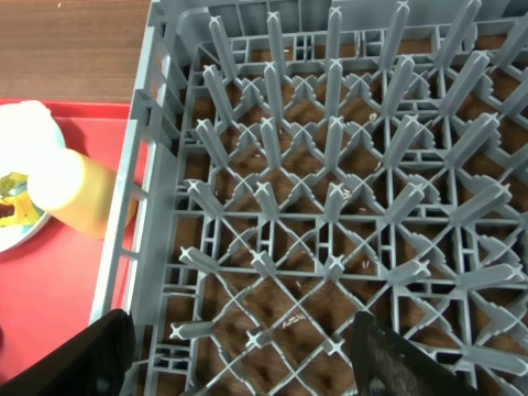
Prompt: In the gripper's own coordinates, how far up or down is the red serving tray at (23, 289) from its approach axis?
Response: The gripper should go 171 mm down.

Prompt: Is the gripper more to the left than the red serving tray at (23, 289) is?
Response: no

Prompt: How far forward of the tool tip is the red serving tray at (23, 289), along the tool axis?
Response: Around 223 mm forward.

